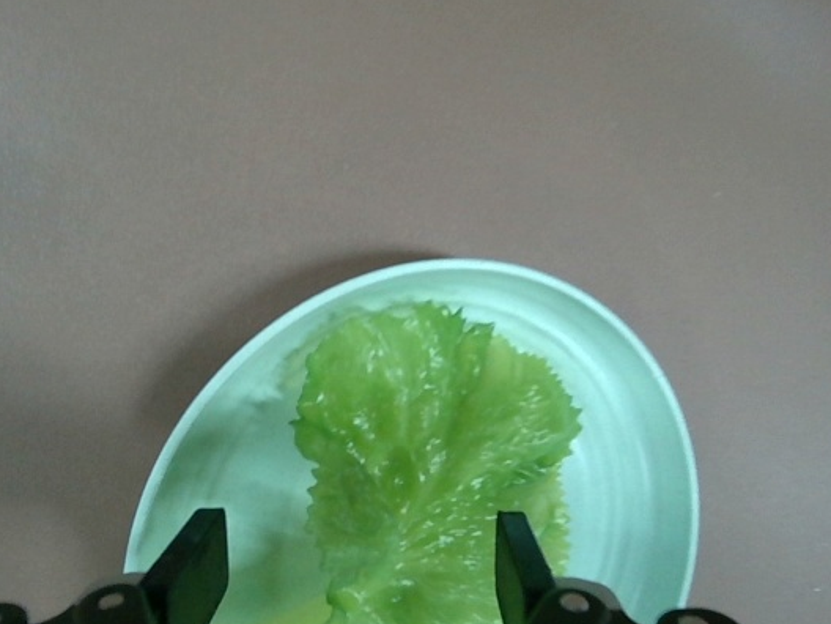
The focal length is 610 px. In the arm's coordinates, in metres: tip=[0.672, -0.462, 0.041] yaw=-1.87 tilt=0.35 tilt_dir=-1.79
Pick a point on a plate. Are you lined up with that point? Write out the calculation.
Plate: pixel (630, 481)
Where the gripper would land: (359, 557)
Gap right in the image ≈ 0.112 m
Gap up in the image ≈ -0.001 m
Image right, in the arm's axes = (cos(yaw), sin(yaw)) = (cos(-1.87), sin(-1.87)) = (-0.295, -0.956)
Image up, in the arm's axes = (-sin(yaw), cos(yaw)) = (0.956, -0.295)
Move = gap right × image right + gap up × image up = 0.112 × (-0.295, -0.956) + (-0.001) × (0.956, -0.295) = (-0.034, -0.107) m
New position = tip + move = (0.672, -0.462) + (-0.034, -0.107) = (0.638, -0.569) m
Length of the move = √((-0.034)² + (-0.107)²) = 0.112 m
Lined up (within 0.02 m)? 0.112 ≥ 0.02, so no
